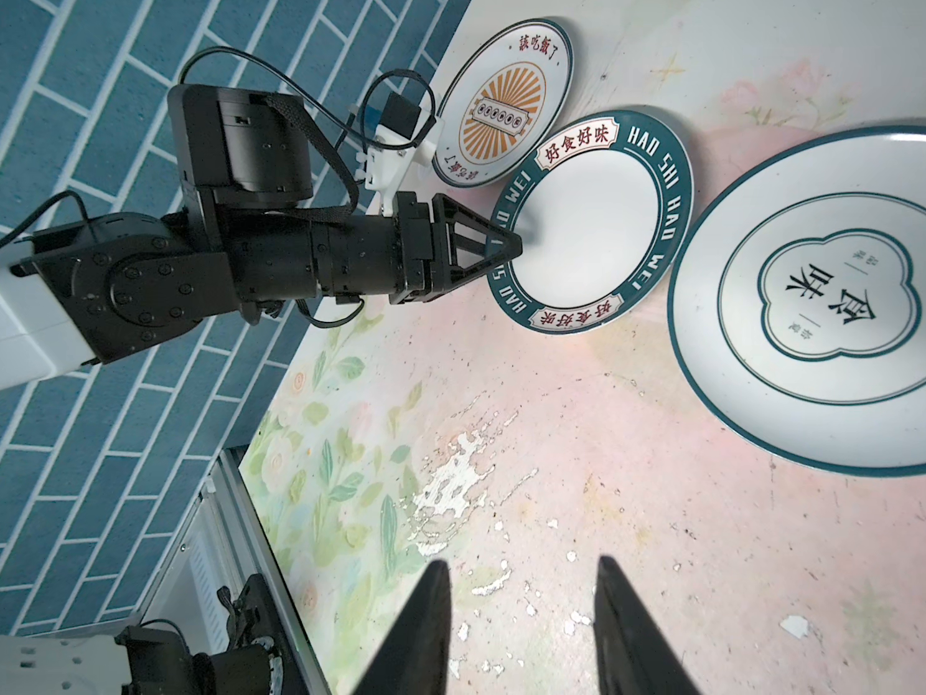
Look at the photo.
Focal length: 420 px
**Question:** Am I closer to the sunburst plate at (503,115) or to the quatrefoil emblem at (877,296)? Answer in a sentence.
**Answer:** Between the sunburst plate at (503,115) and the quatrefoil emblem at (877,296), my fingertips are closest to the quatrefoil emblem.

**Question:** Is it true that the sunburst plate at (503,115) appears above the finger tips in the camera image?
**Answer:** Yes.

